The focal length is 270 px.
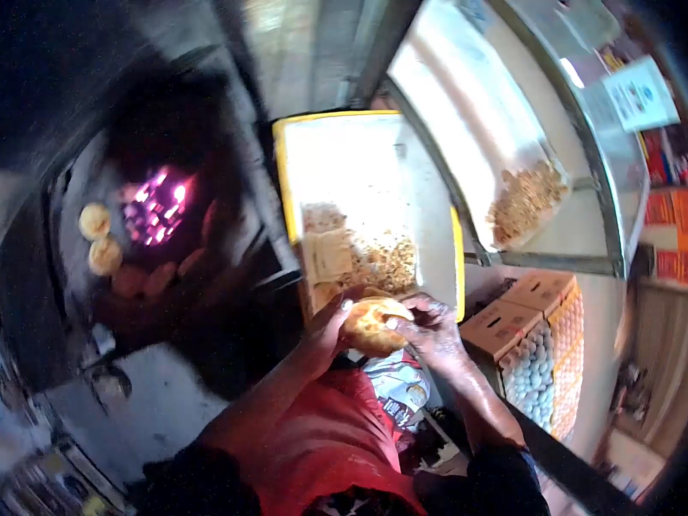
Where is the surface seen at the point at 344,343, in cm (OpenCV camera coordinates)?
(0.2, 13.5, 40.2)

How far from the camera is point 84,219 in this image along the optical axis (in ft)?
1.41

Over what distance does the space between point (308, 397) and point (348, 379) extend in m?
0.16

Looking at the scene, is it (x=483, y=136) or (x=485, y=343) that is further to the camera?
(x=485, y=343)

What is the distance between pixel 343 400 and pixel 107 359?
3.871ft

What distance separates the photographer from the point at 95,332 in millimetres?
415

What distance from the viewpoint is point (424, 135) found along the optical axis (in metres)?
0.56

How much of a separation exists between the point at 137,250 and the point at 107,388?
1.05 meters

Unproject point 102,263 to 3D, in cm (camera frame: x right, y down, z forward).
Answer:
(-59.6, 1.1, 45.0)

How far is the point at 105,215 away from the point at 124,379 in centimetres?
96.2

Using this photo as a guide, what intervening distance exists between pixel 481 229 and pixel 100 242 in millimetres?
951

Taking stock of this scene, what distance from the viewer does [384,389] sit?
1.04 meters

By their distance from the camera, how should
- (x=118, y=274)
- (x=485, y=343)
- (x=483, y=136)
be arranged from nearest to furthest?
(x=118, y=274) < (x=483, y=136) < (x=485, y=343)

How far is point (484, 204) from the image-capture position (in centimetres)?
57.8

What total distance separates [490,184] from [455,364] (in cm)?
47.8

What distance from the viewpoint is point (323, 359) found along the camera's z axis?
1.194ft

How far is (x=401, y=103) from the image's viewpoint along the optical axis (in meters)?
0.55

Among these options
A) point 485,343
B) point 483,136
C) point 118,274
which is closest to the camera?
point 118,274

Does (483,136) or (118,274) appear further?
(483,136)

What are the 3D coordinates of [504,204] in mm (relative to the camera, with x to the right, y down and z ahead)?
(429, -140, 598)

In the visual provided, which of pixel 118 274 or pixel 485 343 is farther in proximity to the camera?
pixel 485 343

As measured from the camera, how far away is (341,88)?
22.74 inches

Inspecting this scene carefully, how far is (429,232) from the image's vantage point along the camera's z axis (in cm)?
80.7
